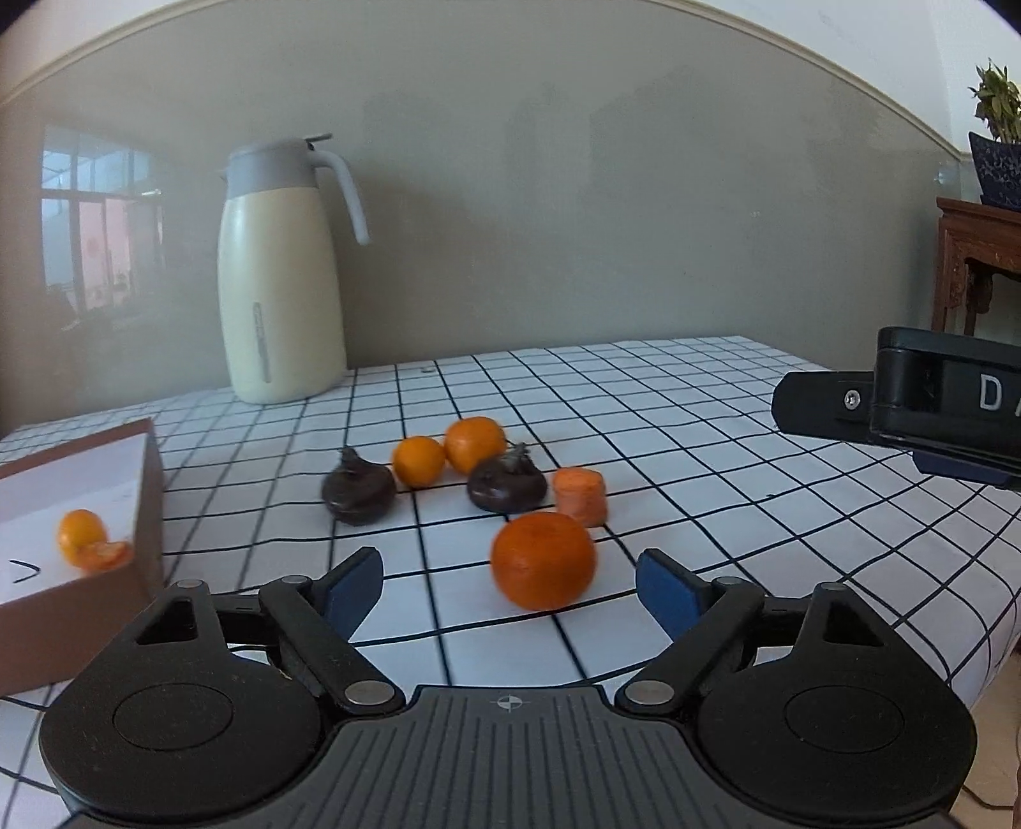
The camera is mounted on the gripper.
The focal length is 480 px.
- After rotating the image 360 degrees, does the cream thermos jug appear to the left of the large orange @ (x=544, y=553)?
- Yes.
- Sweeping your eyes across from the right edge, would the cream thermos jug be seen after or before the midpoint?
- After.
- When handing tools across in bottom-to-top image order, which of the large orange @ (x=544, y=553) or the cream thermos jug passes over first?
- The large orange.
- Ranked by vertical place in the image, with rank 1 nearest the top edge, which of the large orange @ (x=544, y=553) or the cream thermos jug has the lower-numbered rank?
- The cream thermos jug.
